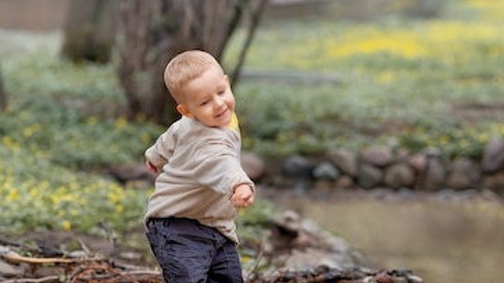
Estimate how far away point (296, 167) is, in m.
13.273
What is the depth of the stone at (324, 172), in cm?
1329.7
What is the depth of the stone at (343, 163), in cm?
1339.1
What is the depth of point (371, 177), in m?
13.367
